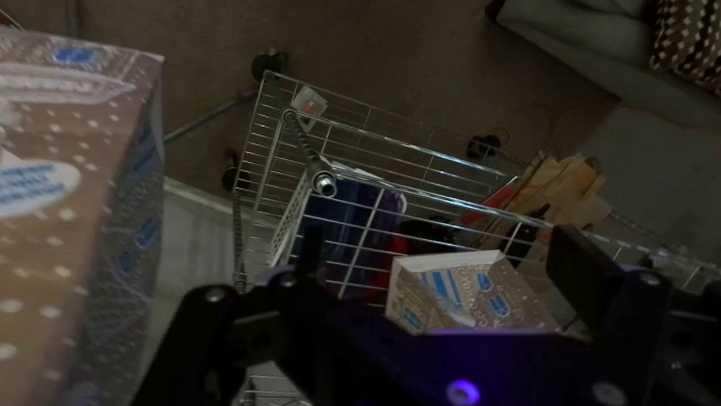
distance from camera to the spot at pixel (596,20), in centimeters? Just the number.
121.9

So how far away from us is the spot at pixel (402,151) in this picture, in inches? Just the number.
64.9

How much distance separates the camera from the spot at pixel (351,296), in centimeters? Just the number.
78.3

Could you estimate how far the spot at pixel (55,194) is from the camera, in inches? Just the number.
7.6

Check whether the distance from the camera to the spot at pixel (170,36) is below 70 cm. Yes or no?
No

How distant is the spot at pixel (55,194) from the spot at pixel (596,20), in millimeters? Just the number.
1426

